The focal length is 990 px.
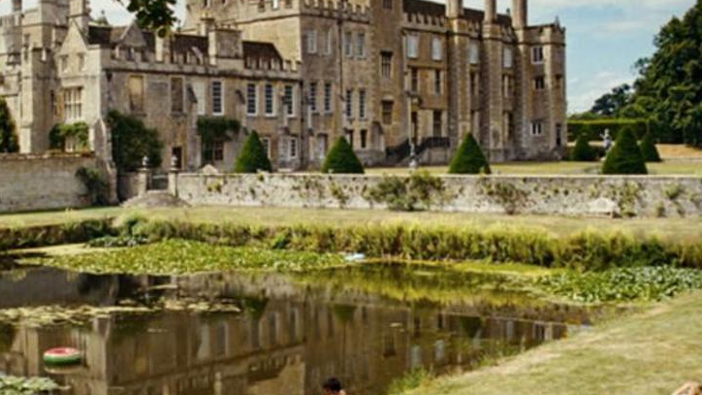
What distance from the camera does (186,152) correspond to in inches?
1505

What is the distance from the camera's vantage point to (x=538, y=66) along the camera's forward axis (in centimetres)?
6037

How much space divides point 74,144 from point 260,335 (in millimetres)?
22027

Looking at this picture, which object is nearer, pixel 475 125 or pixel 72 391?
pixel 72 391

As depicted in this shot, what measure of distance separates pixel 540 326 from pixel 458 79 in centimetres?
3933

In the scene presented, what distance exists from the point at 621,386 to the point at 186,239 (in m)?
19.3

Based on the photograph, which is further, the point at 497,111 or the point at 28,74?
the point at 497,111

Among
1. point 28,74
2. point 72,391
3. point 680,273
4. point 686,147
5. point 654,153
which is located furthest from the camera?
point 686,147

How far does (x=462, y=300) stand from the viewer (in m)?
18.8

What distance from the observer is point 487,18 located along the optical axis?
187 feet

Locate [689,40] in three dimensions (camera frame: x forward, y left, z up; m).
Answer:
(55.73, -18.54, 8.66)

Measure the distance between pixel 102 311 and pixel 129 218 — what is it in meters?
11.3

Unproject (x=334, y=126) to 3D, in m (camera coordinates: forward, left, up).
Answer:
(45.88, 0.80, 3.29)

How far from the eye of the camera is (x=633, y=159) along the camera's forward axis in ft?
97.4

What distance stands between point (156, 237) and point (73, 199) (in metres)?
7.54

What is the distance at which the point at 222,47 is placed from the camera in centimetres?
4002

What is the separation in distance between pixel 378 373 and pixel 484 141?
4458 centimetres

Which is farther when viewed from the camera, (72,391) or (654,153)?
(654,153)

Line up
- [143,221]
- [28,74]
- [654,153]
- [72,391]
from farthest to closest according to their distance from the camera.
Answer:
1. [654,153]
2. [28,74]
3. [143,221]
4. [72,391]

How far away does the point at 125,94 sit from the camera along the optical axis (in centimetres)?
3586

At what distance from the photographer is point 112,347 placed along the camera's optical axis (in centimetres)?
1478

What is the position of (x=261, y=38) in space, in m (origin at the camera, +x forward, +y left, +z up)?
(45.86, 4.20, 7.45)

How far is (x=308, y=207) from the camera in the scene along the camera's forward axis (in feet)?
102
